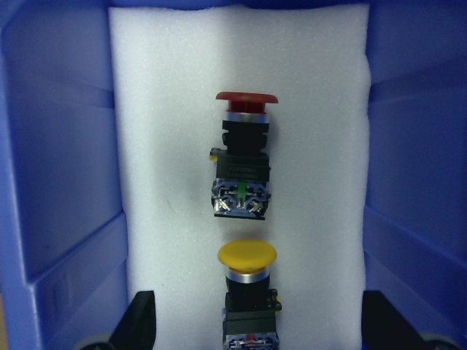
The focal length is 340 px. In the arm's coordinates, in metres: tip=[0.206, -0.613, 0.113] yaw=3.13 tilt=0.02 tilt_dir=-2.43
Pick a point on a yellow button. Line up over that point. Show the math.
Yellow button: at (245, 255)
Spot straight below the gripper: (254, 258)
Offset right in the picture ~ -0.006 m
Offset up in the picture ~ 0.000 m
Picture right, in the arm's axes = (cos(yaw), sin(yaw)) = (cos(3.13), sin(3.13)) = (-1.000, 0.012)
Picture up, in the arm's axes = (-sin(yaw), cos(yaw)) = (-0.012, -1.000)
Move = offset right * picture right + offset up * picture up = -0.006 * (-1.000, 0.012) + 0.000 * (-0.012, -1.000) = (0.006, 0.000) m
New position = tip + move = (0.206, -0.613) + (0.006, 0.000) = (0.212, -0.613) m
Distance to move = sqrt(0.006**2 + 0.000**2) = 0.006 m
Lined up already (within 0.02 m)? 0.006 < 0.02, so yes
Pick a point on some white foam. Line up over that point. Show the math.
White foam: at (177, 57)
Spot straight below the gripper: (254, 258)
Offset right in the picture ~ -0.048 m
Offset up in the picture ~ 0.129 m
Picture right, in the arm's axes = (cos(yaw), sin(yaw)) = (cos(3.13), sin(3.13)) = (-1.000, 0.012)
Picture up, in the arm's axes = (-sin(yaw), cos(yaw)) = (-0.012, -1.000)
Move = offset right * picture right + offset up * picture up = -0.048 * (-1.000, 0.012) + 0.129 * (-0.012, -1.000) = (0.046, -0.130) m
New position = tip + move = (0.206, -0.613) + (0.046, -0.130) = (0.252, -0.743) m
Distance to move = sqrt(0.046**2 + (-0.130)**2) = 0.138 m
Lined up already (within 0.02 m)? 0.138 >= 0.02, so no
